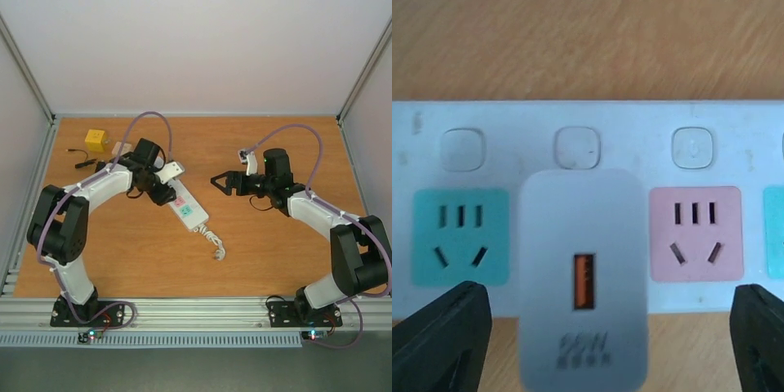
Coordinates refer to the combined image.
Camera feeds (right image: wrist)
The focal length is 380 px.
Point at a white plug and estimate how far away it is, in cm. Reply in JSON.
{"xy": [582, 279], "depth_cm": 8.3}
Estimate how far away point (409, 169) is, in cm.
13.3
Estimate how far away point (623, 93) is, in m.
0.17
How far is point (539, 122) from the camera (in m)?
0.14
